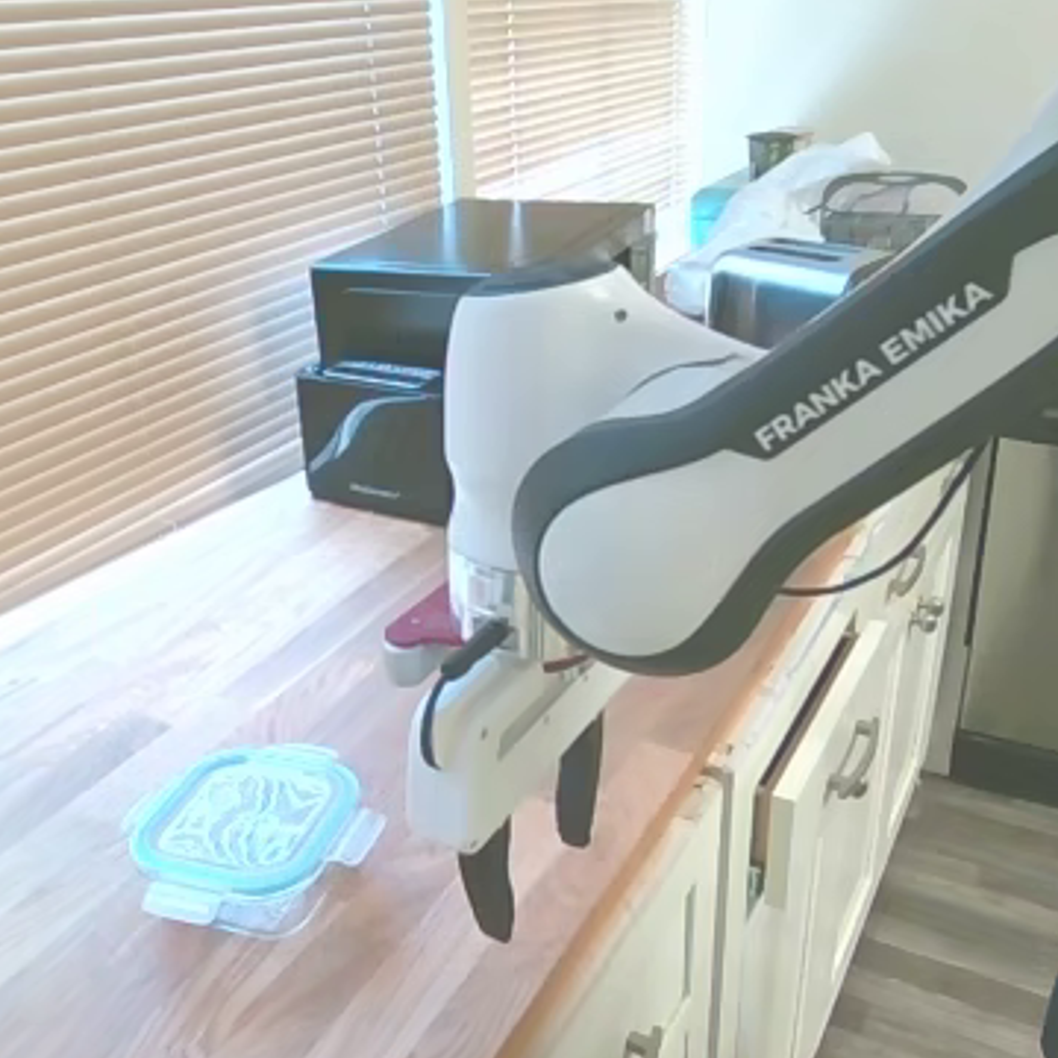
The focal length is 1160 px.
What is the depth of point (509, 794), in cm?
56.5
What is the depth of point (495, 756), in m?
0.54
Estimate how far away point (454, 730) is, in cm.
52.1
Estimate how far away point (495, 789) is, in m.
0.55
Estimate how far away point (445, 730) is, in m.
0.52
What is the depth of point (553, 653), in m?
0.55
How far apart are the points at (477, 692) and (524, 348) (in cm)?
15.6
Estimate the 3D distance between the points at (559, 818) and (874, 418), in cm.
39.0
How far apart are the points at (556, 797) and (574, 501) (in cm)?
32.2
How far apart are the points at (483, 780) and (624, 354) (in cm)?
20.3
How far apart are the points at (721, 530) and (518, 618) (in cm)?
16.7
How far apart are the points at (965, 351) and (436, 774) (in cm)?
29.2
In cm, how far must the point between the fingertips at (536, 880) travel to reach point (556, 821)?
4.2
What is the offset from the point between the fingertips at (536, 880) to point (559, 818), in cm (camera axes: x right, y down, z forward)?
1.6, -2.9, 2.6
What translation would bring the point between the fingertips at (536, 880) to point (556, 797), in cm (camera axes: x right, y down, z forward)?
1.3, -4.3, 2.1
